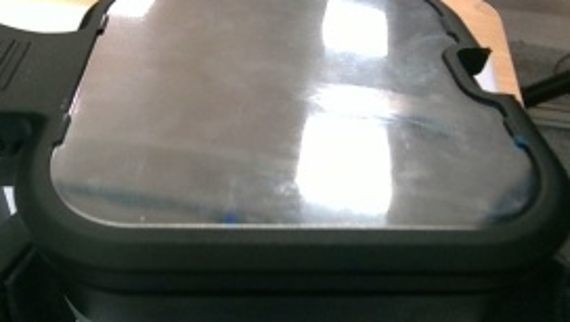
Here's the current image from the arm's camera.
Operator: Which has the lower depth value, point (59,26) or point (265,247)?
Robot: The nearer to the camera, of point (59,26) and point (265,247), is point (265,247).
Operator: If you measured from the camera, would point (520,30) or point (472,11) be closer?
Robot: Of point (520,30) and point (472,11), the one in front from the camera's view is point (472,11).
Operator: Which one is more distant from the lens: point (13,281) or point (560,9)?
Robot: As for point (13,281) and point (560,9), the farther away is point (560,9).
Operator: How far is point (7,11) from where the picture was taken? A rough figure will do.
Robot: The distance between the lens and point (7,11) is 10 in.
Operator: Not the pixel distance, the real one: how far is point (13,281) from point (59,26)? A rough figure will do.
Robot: Measured point to point, point (13,281) and point (59,26) are 8 in apart.
